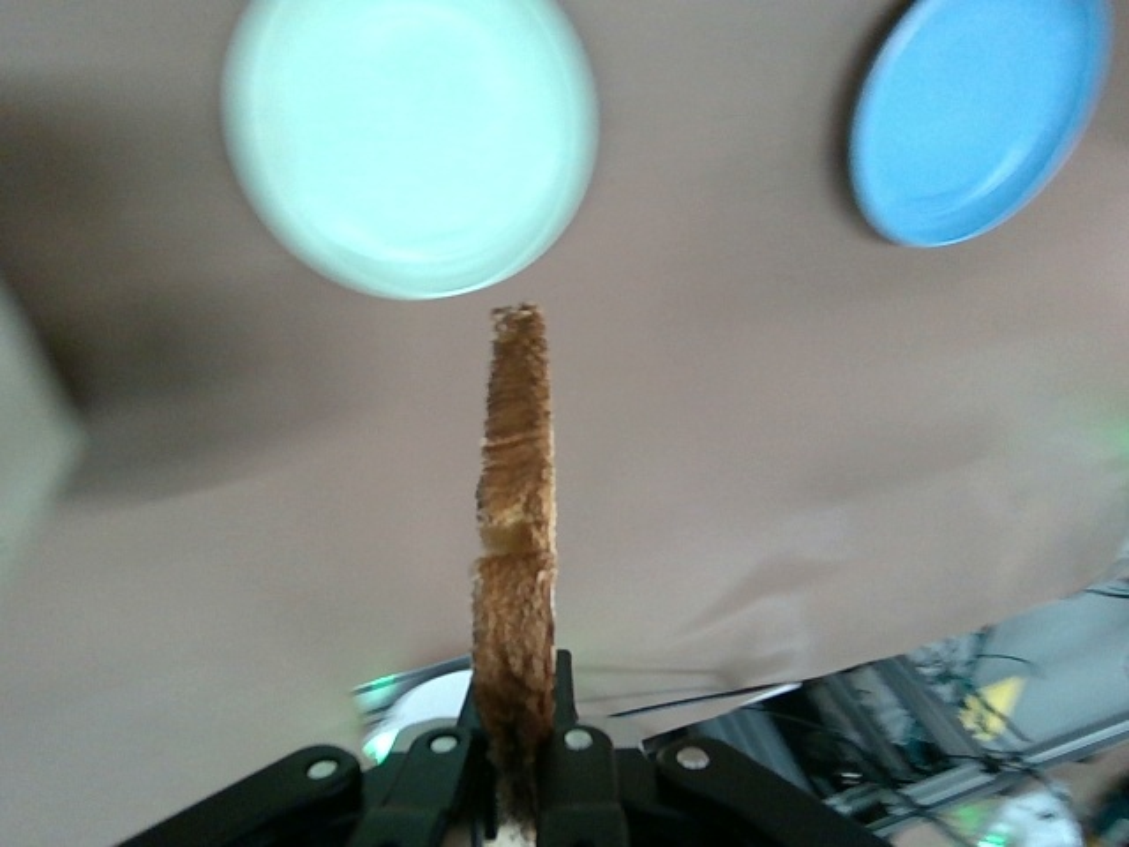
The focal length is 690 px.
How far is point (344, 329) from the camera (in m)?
0.471
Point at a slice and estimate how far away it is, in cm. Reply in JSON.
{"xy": [514, 565], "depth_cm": 11.9}
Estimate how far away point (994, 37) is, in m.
0.478
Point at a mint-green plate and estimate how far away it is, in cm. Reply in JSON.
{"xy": [410, 143], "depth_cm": 41.3}
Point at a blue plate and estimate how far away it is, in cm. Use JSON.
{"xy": [983, 115], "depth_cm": 51.0}
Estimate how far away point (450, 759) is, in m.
0.112
